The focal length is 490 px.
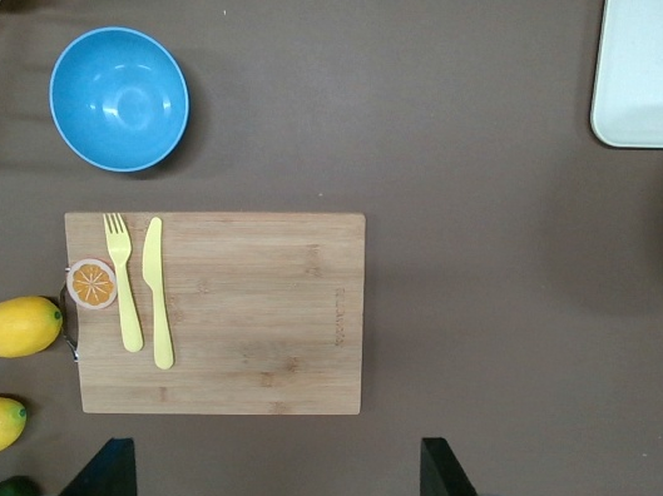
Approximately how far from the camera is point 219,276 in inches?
21.08

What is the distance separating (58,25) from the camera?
0.50m

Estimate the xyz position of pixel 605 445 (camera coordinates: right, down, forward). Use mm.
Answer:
(337, 243, 598)

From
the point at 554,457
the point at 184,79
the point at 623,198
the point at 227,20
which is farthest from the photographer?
the point at 554,457

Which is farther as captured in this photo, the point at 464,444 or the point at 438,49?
the point at 464,444

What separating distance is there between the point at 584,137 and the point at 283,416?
46.5cm

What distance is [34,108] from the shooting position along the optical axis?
0.51 m

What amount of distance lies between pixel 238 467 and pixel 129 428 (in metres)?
0.14

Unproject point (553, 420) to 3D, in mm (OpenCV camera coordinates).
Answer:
(269, 209, 591)

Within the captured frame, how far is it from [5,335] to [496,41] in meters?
0.60

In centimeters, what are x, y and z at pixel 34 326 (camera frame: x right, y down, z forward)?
(-31.7, 8.4, 49.9)

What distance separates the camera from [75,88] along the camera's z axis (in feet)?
1.57

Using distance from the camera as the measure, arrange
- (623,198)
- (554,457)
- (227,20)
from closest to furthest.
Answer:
1. (227,20)
2. (623,198)
3. (554,457)

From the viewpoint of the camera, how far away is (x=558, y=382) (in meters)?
0.58

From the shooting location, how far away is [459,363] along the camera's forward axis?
57.5cm

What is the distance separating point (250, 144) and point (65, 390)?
14.36 inches

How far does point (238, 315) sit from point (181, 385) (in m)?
0.11

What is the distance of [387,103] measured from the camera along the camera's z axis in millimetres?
528

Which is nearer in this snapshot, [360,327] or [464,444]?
[360,327]

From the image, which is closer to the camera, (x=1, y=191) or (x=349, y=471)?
(x=1, y=191)

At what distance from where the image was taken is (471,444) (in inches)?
23.24

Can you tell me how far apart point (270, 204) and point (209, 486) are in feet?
1.17

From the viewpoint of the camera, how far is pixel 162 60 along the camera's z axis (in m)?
0.48
